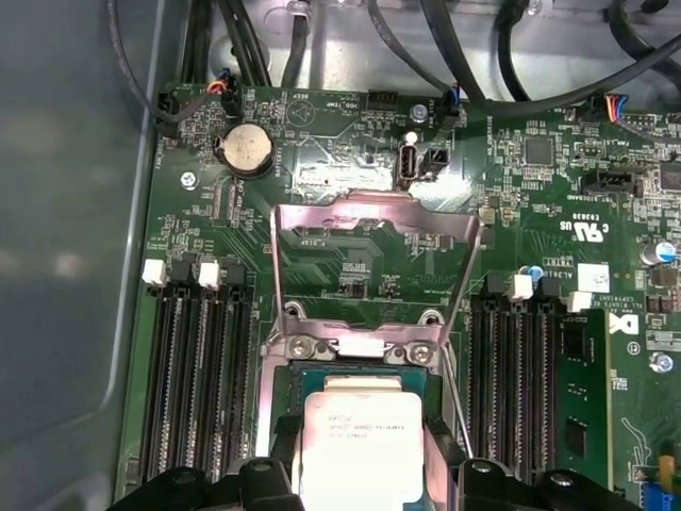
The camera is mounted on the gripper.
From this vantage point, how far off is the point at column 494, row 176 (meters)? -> 0.177
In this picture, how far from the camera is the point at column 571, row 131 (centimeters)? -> 18.1
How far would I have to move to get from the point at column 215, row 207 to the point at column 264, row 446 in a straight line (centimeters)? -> 9.7
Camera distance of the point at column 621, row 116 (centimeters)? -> 18.2
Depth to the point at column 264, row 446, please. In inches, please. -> 6.3
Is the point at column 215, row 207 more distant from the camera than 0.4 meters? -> No
